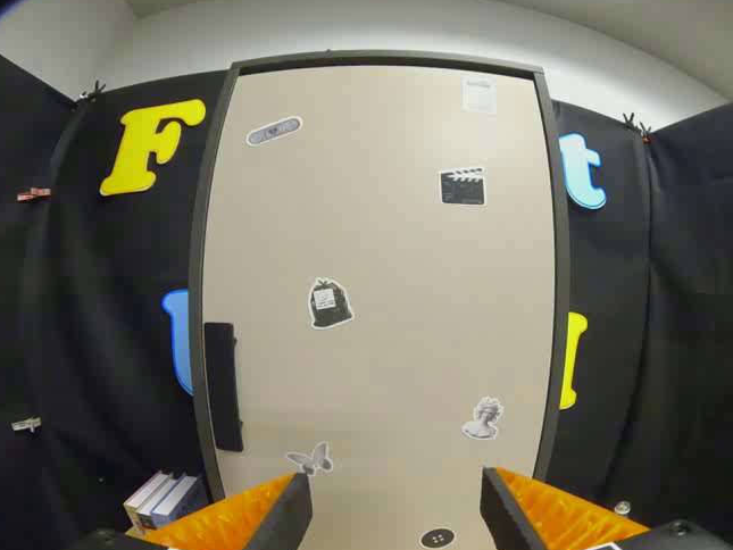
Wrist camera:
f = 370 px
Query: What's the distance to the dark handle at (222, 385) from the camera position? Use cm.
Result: 36 cm
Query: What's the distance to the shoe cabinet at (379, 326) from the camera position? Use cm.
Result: 36 cm
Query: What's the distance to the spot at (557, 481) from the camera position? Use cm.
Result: 86 cm
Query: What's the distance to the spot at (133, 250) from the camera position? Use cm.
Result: 79 cm
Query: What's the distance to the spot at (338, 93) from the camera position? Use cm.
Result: 37 cm
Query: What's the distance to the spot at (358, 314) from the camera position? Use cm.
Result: 36 cm
